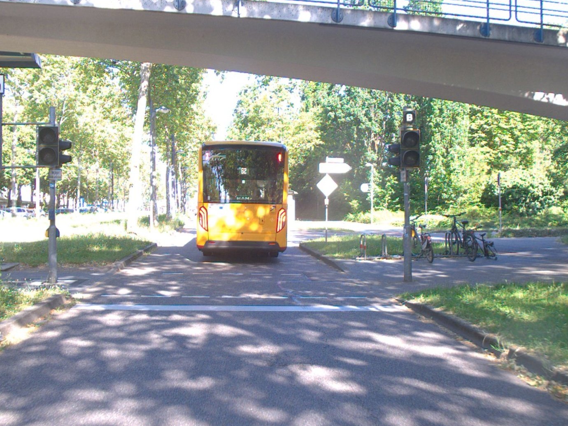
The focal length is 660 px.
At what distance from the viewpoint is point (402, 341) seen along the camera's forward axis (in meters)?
8.16

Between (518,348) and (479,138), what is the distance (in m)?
51.9

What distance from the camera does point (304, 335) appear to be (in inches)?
326

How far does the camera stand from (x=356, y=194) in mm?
61430

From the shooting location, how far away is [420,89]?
16699mm

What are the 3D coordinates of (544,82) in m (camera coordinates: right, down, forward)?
(6.29, -3.01, 16.39)

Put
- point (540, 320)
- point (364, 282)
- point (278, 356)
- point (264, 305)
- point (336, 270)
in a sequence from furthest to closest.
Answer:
point (336, 270)
point (364, 282)
point (264, 305)
point (540, 320)
point (278, 356)

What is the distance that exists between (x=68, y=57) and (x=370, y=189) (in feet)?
135

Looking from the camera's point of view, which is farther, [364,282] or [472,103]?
[472,103]

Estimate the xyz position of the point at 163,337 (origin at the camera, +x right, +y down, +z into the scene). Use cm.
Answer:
(-145, 143, 795)

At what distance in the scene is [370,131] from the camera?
183 feet

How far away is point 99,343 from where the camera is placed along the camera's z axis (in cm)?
755

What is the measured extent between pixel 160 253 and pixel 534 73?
12540 millimetres

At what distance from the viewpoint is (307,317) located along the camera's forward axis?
9.58 metres

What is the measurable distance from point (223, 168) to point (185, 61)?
320cm

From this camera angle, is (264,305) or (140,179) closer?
(264,305)

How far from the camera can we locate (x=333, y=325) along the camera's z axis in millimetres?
8944

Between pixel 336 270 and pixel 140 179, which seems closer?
pixel 336 270

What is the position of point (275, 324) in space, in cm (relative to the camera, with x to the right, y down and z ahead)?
(-12, 144, 901)

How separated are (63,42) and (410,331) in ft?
33.0

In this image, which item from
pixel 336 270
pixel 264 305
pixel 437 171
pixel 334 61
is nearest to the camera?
pixel 264 305

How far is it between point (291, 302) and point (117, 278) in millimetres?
5041

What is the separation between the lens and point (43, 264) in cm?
1660
